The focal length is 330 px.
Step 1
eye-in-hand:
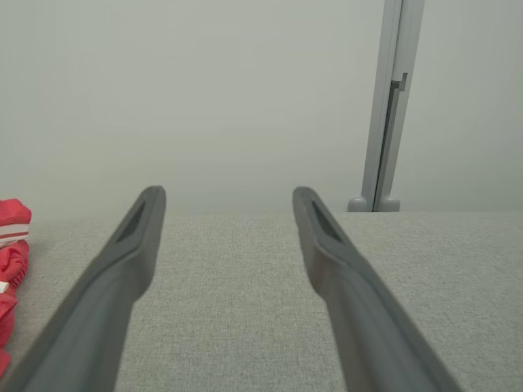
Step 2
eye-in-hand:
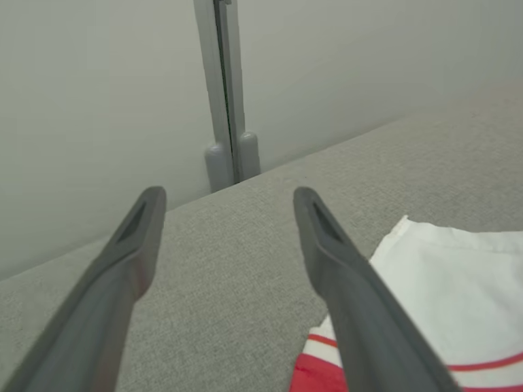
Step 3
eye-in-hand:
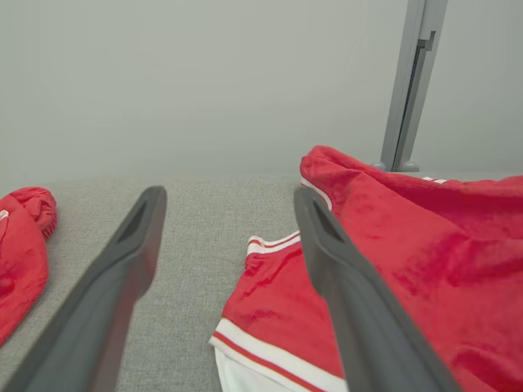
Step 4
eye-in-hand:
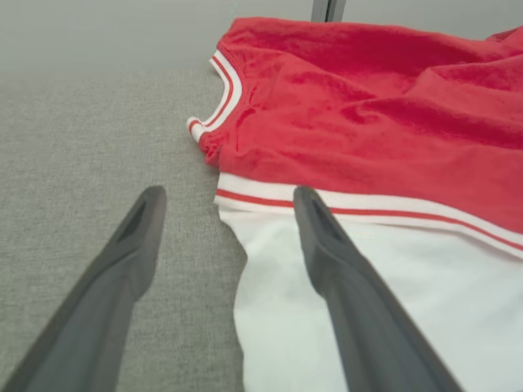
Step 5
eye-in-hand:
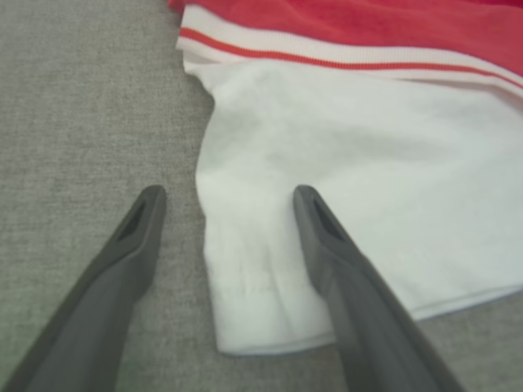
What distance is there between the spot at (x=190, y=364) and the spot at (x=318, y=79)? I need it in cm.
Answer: 10.3
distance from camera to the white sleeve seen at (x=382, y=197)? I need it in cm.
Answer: 10.7
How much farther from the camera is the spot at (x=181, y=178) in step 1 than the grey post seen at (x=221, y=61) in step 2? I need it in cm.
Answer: 20.1
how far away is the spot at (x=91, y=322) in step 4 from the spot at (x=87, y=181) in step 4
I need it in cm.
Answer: 15.2
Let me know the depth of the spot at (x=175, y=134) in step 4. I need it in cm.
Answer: 22.9
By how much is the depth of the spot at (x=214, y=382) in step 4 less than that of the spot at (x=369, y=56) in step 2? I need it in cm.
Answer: 50.6
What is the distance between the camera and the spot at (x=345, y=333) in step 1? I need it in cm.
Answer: 7.0
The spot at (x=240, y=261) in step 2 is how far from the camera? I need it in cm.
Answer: 25.1
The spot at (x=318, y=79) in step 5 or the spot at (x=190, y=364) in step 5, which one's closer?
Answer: spot at (x=190, y=364) in step 5
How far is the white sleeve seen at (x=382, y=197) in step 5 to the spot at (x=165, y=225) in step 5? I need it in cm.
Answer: 6.8
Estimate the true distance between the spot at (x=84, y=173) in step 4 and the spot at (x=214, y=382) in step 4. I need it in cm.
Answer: 14.3
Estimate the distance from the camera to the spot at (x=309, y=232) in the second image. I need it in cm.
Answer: 8.9
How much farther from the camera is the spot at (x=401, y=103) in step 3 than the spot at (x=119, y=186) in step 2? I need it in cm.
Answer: 11.9
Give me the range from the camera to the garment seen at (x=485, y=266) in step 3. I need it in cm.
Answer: 24.3
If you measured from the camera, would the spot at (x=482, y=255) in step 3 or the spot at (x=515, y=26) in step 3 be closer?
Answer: spot at (x=482, y=255) in step 3
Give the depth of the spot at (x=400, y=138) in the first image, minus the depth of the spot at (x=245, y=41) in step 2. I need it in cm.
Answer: 18.1
